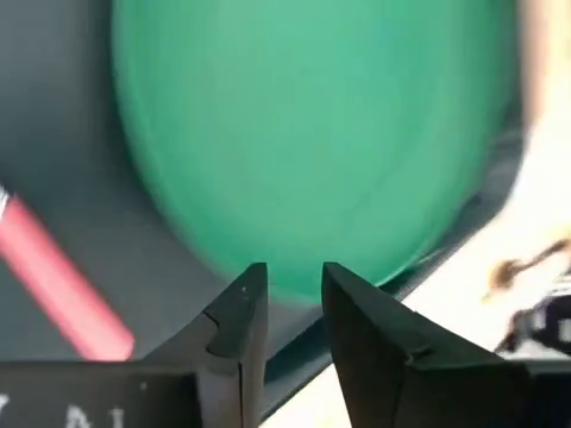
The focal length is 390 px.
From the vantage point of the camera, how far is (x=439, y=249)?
34.0 centimetres

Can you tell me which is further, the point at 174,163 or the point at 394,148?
the point at 394,148

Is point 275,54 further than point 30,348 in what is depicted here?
Yes

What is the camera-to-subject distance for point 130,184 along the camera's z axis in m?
0.184

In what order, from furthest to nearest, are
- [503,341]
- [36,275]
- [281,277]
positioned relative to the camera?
[503,341]
[281,277]
[36,275]

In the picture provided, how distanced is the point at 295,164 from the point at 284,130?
0.072ft

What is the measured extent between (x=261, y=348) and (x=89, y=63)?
14.9 cm

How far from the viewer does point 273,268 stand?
9.37 inches

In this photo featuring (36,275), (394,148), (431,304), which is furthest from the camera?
(431,304)

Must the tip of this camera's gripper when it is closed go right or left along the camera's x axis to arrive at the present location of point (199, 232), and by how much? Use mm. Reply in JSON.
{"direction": "left", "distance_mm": 49}

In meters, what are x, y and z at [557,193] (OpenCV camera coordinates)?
(0.319, -0.025, 0.472)

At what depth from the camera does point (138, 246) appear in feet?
0.635

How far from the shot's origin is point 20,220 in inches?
6.16

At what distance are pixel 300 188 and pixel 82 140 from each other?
12.5cm

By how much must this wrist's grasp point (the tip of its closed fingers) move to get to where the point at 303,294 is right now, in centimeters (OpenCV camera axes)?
(0.9, 3.3, 14.6)

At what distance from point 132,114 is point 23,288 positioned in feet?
0.309

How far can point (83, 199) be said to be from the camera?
0.174 meters

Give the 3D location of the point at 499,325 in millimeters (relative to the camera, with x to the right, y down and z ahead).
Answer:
(245, 128, 457)

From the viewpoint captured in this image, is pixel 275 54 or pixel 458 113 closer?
pixel 275 54

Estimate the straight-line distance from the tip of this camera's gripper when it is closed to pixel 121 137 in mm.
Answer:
120

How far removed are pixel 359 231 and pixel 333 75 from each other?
105mm

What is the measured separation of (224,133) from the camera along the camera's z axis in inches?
8.04

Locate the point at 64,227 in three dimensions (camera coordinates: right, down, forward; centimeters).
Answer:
(-10.2, 0.6, 17.1)

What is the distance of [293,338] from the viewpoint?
0.885 ft

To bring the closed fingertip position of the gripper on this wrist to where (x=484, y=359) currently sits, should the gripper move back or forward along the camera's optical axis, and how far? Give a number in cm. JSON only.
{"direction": "back", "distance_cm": 5.1}

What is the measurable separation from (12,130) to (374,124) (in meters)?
0.210

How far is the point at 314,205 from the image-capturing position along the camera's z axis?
9.83 inches
